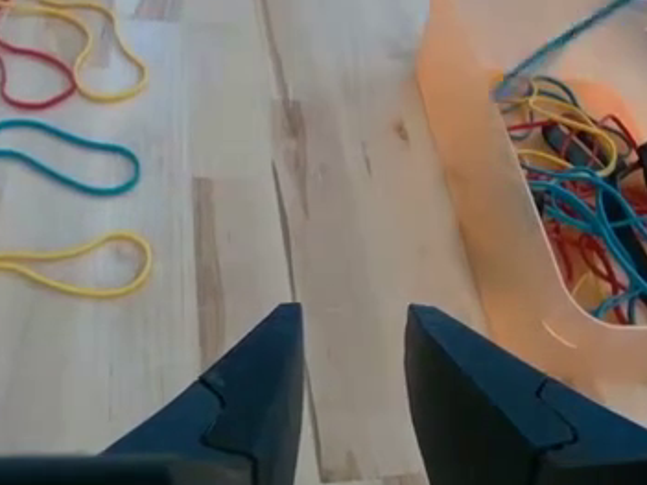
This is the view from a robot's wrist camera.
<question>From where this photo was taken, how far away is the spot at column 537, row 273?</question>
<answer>~254 mm</answer>
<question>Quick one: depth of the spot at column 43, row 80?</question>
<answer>~320 mm</answer>
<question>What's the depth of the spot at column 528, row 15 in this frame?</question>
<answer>~407 mm</answer>
